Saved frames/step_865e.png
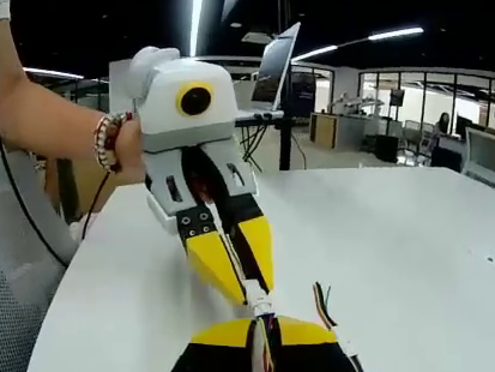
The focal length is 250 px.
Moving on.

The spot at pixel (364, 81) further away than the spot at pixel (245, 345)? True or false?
True

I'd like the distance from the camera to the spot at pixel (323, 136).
5.06 m

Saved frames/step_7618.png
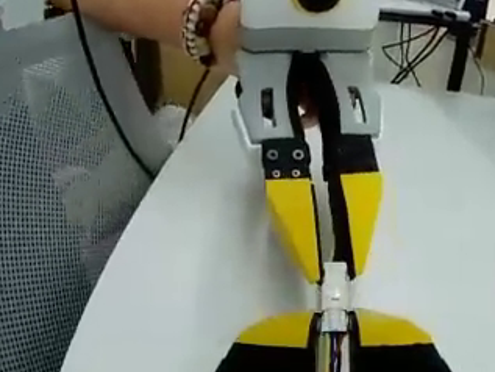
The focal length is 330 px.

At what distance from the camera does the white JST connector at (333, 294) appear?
0.13 m

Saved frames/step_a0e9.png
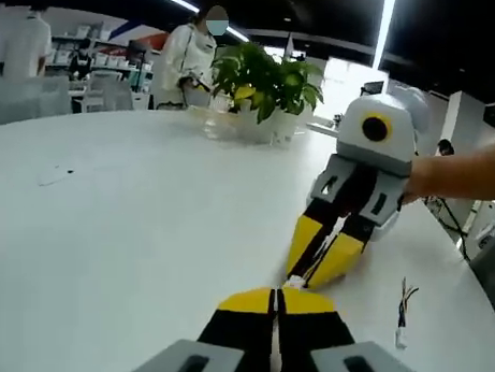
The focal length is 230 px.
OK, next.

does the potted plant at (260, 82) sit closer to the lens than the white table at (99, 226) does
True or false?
False

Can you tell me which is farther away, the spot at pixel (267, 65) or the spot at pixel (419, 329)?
The spot at pixel (267, 65)

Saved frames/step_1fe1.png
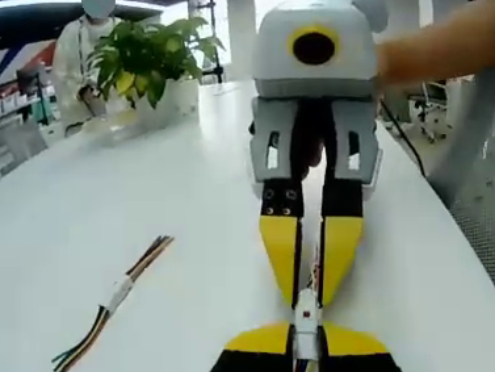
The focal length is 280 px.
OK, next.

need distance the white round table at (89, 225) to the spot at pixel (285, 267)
0.27 m

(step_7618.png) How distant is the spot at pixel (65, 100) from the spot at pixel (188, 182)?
0.14 m

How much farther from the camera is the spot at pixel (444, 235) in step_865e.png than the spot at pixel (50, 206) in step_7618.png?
0.11 m

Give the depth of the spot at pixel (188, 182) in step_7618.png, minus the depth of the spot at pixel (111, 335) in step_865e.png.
0.13 m

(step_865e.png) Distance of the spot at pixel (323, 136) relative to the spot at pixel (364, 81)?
2.19 m

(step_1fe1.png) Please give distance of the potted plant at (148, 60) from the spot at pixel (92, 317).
0.62 m

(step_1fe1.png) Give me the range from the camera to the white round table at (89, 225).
0.30 m

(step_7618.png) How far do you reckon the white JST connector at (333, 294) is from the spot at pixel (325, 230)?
0.11 m

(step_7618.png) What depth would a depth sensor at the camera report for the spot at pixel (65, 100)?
0.24 m

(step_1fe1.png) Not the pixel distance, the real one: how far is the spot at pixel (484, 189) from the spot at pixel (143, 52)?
0.74 m

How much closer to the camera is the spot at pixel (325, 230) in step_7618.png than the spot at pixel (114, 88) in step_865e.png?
5.08 m

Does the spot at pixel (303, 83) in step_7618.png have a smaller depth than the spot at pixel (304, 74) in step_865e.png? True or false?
True

